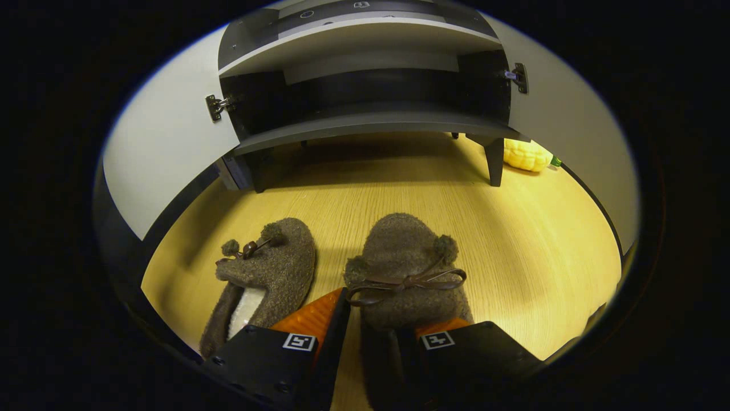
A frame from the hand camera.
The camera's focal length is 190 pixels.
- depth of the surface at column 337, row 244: 21.3 centimetres
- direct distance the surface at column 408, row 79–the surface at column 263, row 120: 38.7 centimetres
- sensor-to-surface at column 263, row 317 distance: 9.5 centimetres
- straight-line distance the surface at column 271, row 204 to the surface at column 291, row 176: 10.0 centimetres
